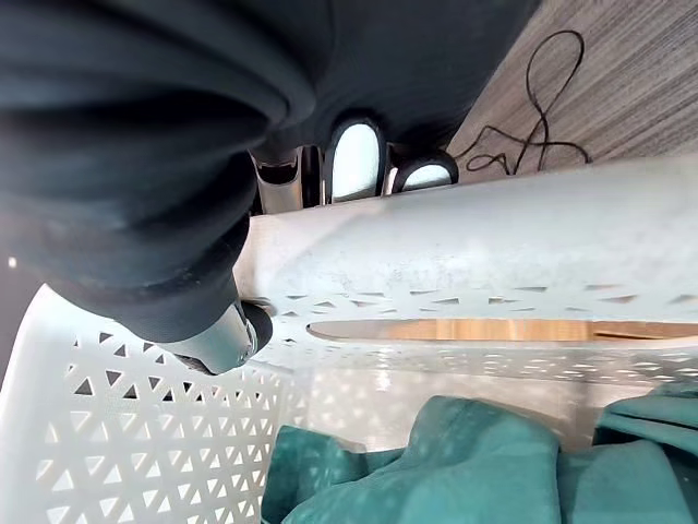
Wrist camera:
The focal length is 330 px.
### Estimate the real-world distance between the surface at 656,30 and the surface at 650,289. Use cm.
Looks like 91.8 cm.

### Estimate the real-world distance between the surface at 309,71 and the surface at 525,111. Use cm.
Looks like 109.6 cm.

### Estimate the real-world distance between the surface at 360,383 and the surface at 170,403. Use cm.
Looks like 14.2 cm.

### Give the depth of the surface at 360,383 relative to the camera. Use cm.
Estimated at 26.1 cm.

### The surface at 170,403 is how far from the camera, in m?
Roughly 0.162 m.

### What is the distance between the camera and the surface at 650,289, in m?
Looks like 0.067 m.

